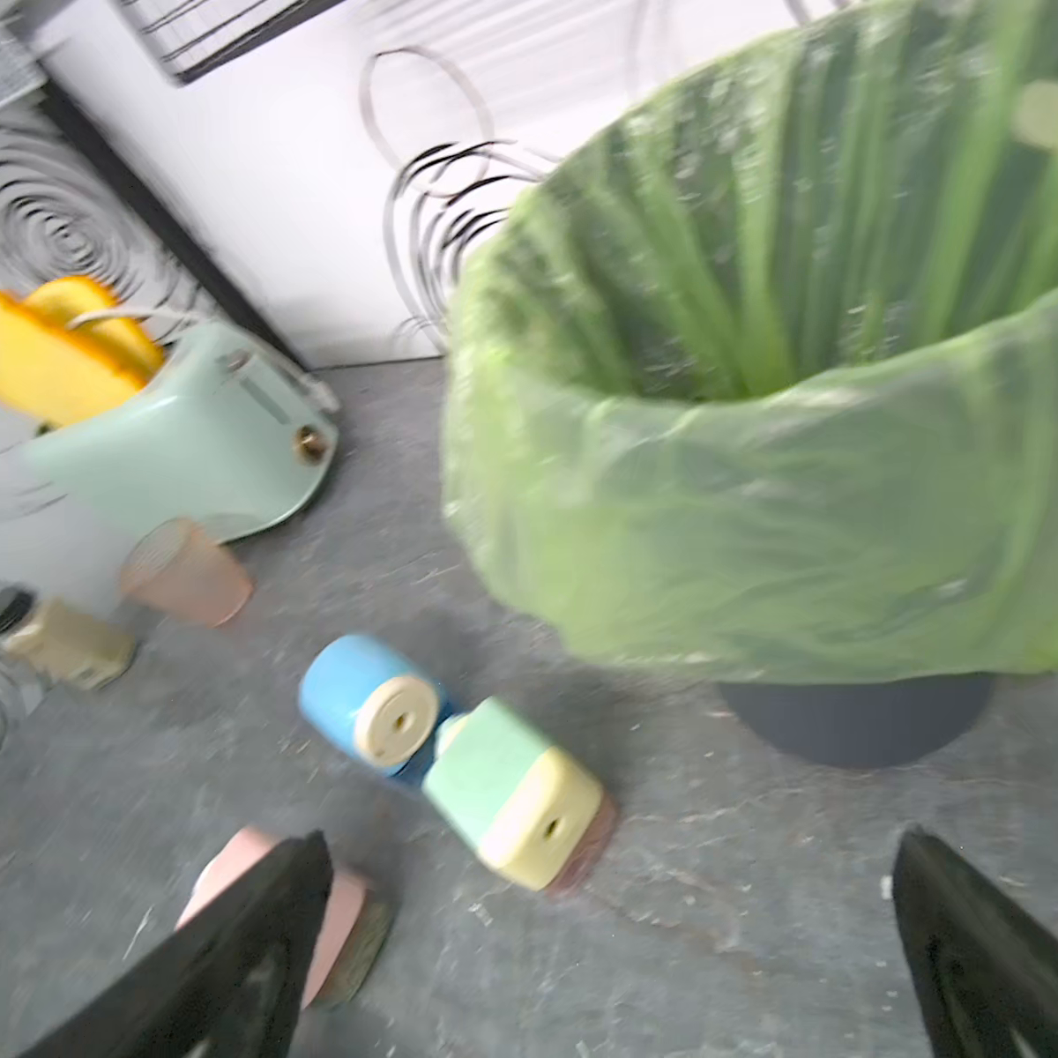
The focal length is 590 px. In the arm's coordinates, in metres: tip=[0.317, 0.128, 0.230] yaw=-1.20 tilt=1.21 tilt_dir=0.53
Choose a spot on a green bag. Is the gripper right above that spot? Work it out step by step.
Green bag: at (878, 336)
Spot straight below the gripper: (807, 999)
Gap right in the picture ~ 0.095 m
Gap up in the picture ~ 0.222 m
Picture right, in the arm's axes = (cos(yaw), sin(yaw)) = (cos(-1.20), sin(-1.20)) = (0.362, -0.932)
Picture up, in the arm's axes = (-sin(yaw), cos(yaw)) = (0.932, 0.362)
Move = gap right * picture right + gap up * picture up = 0.095 * (0.362, -0.932) + 0.222 * (0.932, 0.362) = (0.241, -0.008) m
New position = tip + move = (0.317, 0.128) + (0.241, -0.008) = (0.558, 0.120) m
Distance to move = sqrt(0.241**2 + (-0.008)**2) = 0.241 m
Lined up (within 0.02 m)? 0.241 >= 0.02, so no
